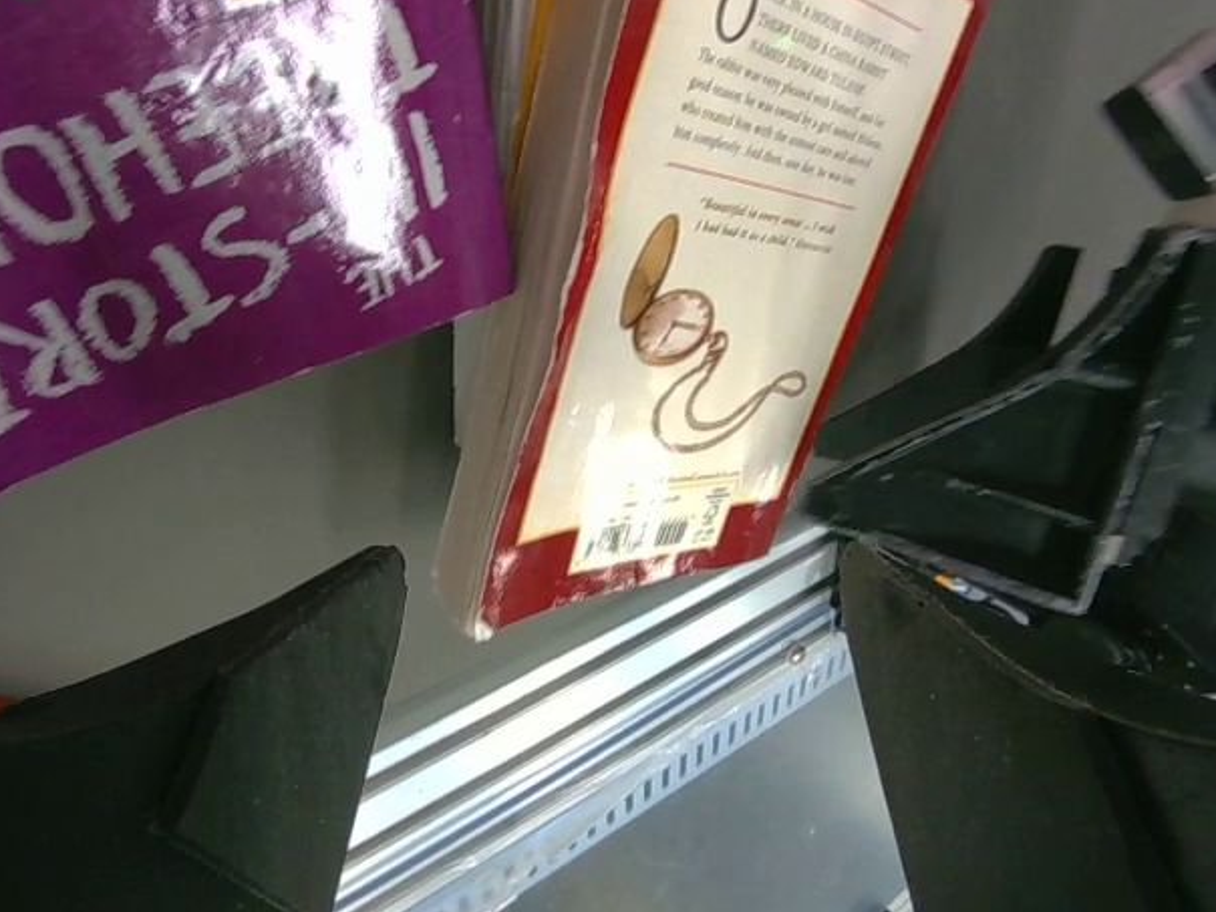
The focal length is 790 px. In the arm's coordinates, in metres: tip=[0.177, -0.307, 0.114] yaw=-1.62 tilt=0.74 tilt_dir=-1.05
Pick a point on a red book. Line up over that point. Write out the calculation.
Red book: at (745, 172)
Spot straight below the gripper: (466, 445)
Error right in the picture ≈ 0.072 m
Error up in the picture ≈ 0.059 m
Picture right, in the arm's axes = (cos(yaw), sin(yaw)) = (cos(-1.62), sin(-1.62)) = (-0.049, -0.999)
Picture up, in the arm's axes = (-sin(yaw), cos(yaw)) = (0.999, -0.049)
Move = error right × picture right + error up × picture up = 0.072 × (-0.049, -0.999) + 0.059 × (0.999, -0.049) = (0.055, -0.075) m
Goal = tip + move = (0.177, -0.307) + (0.055, -0.075) = (0.232, -0.382) m
Distance to move = √(0.055² + (-0.075)²) = 0.093 m
Lined up to begin with (within 0.02 m)? 0.093 ≥ 0.02, so no
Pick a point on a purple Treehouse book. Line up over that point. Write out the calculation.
Purple Treehouse book: at (230, 186)
Spot straight below the gripper: (466, 445)
Error right in the picture ≈ -0.042 m
Error up in the picture ≈ 0.068 m
Picture right, in the arm's axes = (cos(yaw), sin(yaw)) = (cos(-1.62), sin(-1.62)) = (-0.049, -0.999)
Picture up, in the arm's axes = (-sin(yaw), cos(yaw)) = (0.999, -0.049)
Move = error right × picture right + error up × picture up = -0.042 × (-0.049, -0.999) + 0.068 × (0.999, -0.049) = (0.070, 0.039) m
Goal = tip + move = (0.177, -0.307) + (0.070, 0.039) = (0.247, -0.268) m
Distance to move = √(0.070² + 0.039²) = 0.080 m
Lined up to begin with (within 0.02 m)? 0.080 ≥ 0.02, so no
